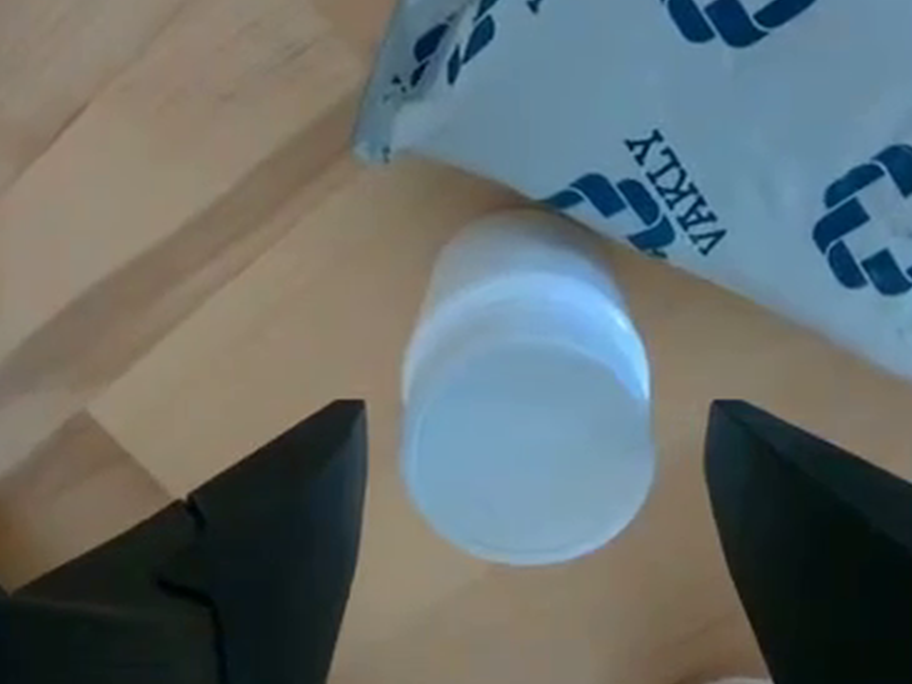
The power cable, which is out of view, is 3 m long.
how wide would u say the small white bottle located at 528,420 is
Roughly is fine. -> 3 centimetres.
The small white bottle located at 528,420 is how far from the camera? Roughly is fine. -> 11 centimetres.
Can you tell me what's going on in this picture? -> A white capped container sits on a wooden surface between two dark gripper fingers, next to a white packet with blue markings.
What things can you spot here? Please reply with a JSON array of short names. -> ["white capped container", "white packet with blue print", "wooden surface", "dark gripper fingers"]
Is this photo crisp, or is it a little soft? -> A little soft and blurry
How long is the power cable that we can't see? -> 3 m
